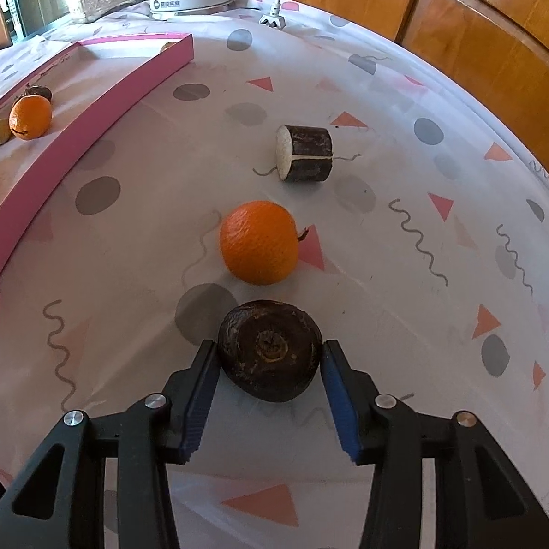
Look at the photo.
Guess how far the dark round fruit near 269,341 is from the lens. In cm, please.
11
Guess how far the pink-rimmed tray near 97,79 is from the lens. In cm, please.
20
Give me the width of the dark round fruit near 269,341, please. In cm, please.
4
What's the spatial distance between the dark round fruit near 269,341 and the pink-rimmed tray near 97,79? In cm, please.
30
